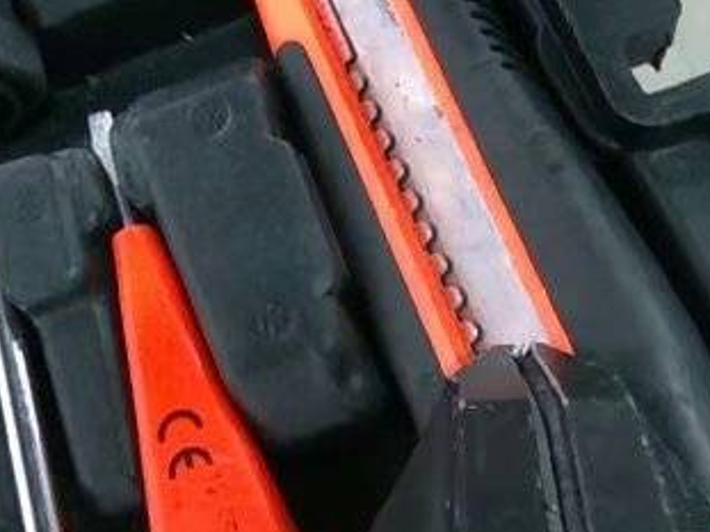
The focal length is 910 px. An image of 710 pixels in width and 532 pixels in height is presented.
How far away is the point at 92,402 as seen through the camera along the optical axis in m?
0.115

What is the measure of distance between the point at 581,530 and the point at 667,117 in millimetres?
59

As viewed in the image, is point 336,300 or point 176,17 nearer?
point 336,300

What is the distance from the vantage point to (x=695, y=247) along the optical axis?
4.07 inches

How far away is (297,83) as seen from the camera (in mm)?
124

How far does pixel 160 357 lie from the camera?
11.3 cm

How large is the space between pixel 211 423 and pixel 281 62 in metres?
0.050

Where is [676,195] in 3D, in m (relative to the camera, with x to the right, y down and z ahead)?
(0.038, -0.008, 0.106)

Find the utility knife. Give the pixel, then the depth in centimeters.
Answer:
[407, 170], 11.7 centimeters

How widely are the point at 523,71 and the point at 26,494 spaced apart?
7.9 cm

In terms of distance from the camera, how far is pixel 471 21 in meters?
0.112

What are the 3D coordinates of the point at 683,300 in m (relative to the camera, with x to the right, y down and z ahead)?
(0.039, 0.004, 0.105)

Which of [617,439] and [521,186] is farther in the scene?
[521,186]

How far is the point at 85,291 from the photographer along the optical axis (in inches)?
4.65

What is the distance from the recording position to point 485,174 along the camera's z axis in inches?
4.25

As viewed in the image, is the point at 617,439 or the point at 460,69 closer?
the point at 617,439

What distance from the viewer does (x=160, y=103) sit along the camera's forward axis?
0.403 feet
